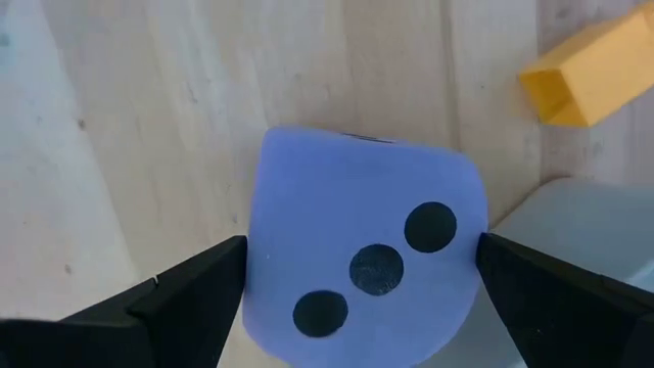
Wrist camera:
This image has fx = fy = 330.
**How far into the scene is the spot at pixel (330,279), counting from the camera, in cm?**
approximately 10.3 cm

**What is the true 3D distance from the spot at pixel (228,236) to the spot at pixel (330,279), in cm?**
approximately 10.0 cm

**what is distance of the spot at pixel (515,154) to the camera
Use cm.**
approximately 17.7 cm

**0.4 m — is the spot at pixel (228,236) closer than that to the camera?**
yes

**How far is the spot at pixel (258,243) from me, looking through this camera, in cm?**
approximately 10.2 cm

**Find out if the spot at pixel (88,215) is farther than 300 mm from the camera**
no

